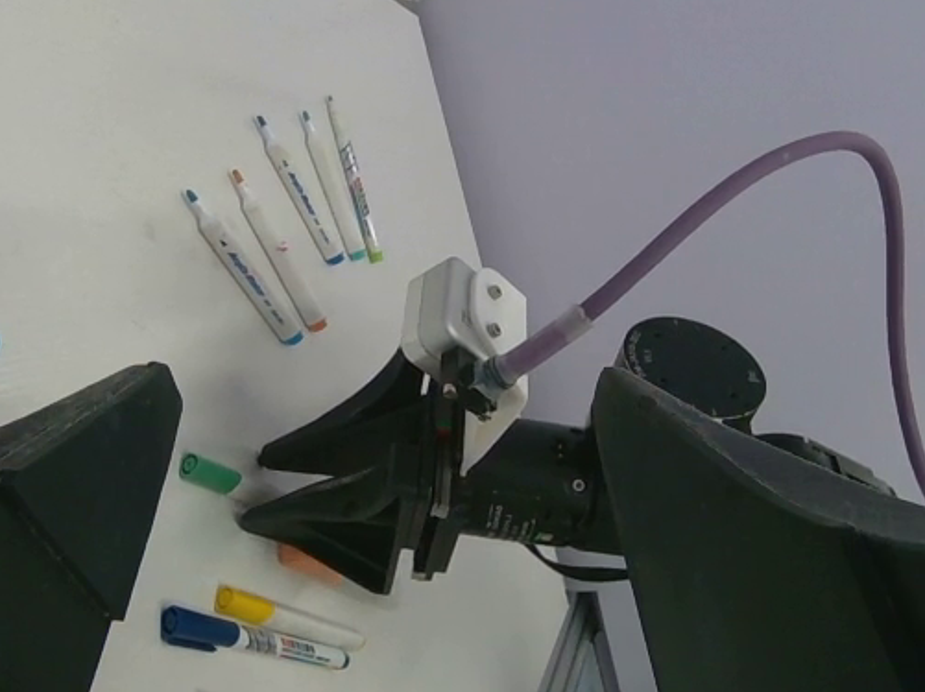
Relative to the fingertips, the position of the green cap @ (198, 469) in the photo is lower.
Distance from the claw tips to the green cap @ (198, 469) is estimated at 21.1 centimetres.
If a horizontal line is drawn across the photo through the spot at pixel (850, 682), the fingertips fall above it.
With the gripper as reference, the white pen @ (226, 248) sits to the left.
